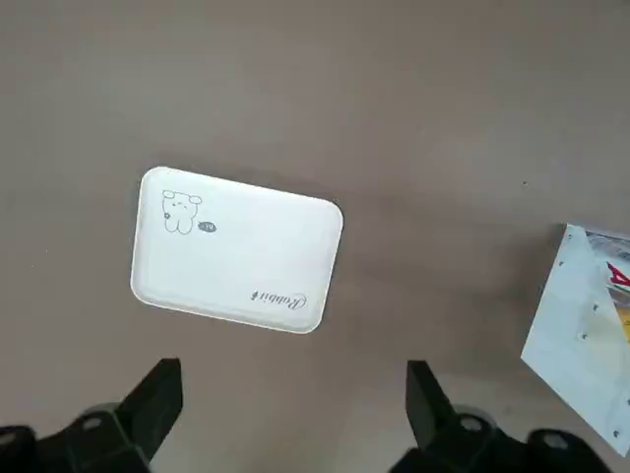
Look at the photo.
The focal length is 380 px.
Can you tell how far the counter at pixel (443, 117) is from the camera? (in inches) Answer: It's about 22.0 in away.
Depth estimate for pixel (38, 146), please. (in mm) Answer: 565 mm.
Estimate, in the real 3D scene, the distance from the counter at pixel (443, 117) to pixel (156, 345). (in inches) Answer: Around 22.9 in, point to point.
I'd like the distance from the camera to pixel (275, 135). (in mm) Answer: 563 mm or so.
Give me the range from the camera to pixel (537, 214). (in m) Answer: Roughly 0.591 m from the viewpoint.
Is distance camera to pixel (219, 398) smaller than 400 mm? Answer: No
